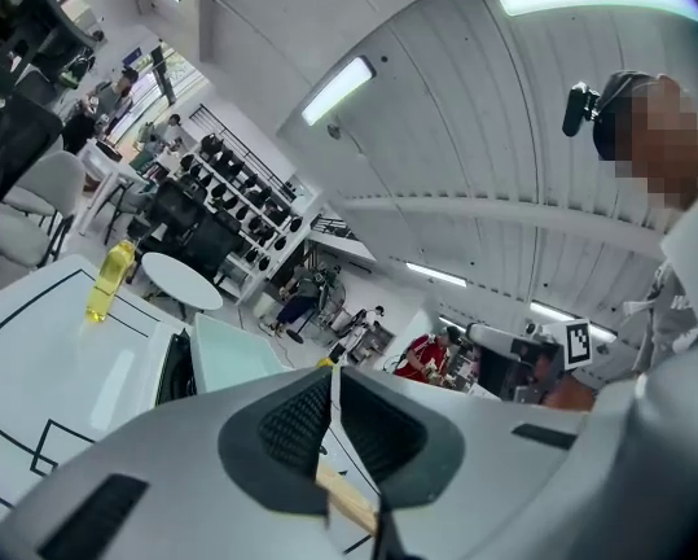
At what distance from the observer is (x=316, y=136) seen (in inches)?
101.47

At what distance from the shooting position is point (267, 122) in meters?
2.65

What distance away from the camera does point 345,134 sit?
7.332 feet

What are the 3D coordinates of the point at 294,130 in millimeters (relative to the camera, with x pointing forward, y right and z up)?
(2687, -871, 2491)

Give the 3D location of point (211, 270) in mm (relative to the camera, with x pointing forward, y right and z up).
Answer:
(1859, -1500, 100)

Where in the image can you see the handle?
(345, 499)

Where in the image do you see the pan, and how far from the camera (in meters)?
(223, 350), 0.295 meters

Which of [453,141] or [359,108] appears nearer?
[453,141]

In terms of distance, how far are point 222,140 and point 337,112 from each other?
5.325 ft

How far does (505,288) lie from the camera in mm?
2814

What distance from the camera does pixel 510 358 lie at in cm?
20.8

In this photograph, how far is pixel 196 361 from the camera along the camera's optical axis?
0.21 m

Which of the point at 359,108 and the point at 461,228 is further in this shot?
the point at 461,228

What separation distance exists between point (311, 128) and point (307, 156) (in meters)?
0.79

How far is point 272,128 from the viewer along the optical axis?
9.040ft

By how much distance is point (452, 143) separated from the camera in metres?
1.53

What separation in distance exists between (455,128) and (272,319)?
3563 millimetres

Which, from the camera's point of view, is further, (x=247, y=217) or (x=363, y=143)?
(x=247, y=217)

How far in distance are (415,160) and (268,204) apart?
227.4 centimetres
